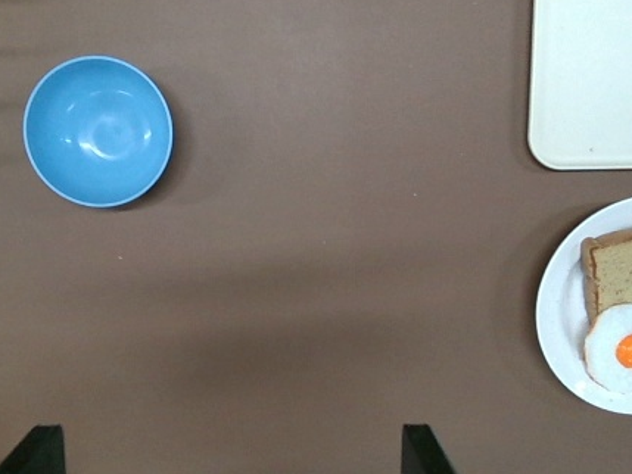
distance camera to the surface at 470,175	57.9 cm.
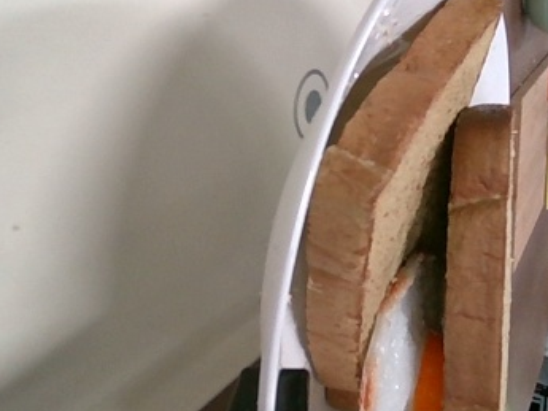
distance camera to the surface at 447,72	16.5 cm.
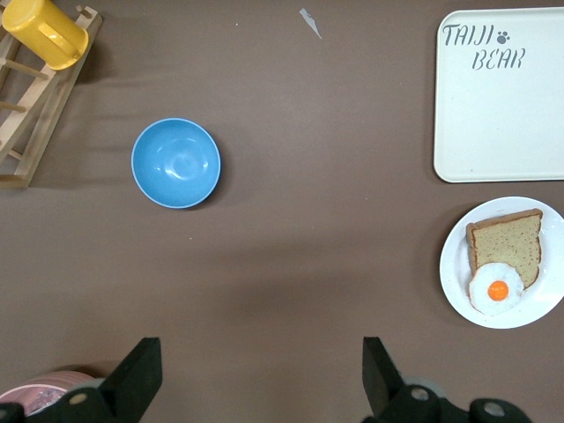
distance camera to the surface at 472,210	57.0 cm.
